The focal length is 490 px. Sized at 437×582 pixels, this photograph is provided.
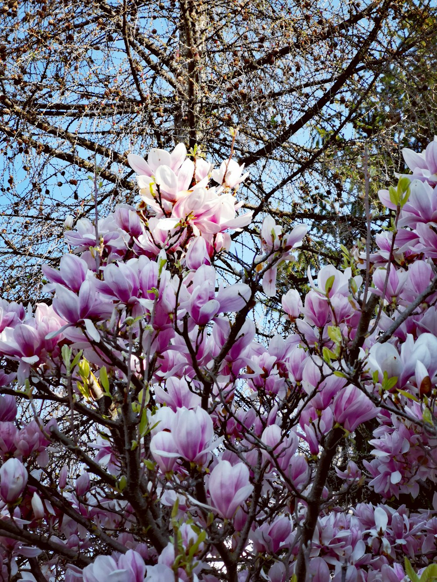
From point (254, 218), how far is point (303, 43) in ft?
4.26

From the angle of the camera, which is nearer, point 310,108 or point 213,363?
point 213,363

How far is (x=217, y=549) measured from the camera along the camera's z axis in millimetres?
1022

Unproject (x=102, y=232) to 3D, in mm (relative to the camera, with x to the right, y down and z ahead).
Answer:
(-388, -197, 1650)

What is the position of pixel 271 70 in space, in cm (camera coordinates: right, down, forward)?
(36, -153, 342)

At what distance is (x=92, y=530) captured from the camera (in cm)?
124

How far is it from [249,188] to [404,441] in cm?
255

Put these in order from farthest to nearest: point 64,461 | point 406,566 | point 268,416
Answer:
point 64,461, point 268,416, point 406,566

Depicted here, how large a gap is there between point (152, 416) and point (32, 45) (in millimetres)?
3115

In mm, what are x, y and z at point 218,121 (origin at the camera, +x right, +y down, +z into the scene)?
(2, -1300, 3783)

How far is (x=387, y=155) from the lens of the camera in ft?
11.2

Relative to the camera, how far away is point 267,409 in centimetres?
174

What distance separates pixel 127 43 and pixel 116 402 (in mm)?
2886

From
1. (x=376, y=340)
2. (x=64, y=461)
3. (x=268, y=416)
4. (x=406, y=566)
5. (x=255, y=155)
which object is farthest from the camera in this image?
(x=255, y=155)

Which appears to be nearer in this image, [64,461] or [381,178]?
[64,461]

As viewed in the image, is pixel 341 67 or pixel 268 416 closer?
pixel 268 416

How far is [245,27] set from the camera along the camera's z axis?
141 inches

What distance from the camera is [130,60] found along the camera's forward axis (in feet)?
10.5

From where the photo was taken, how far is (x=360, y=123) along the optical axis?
3.65 meters

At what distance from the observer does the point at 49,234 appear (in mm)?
3279

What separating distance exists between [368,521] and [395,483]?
0.19 m

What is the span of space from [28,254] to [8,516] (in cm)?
202

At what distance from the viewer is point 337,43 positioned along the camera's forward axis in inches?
137
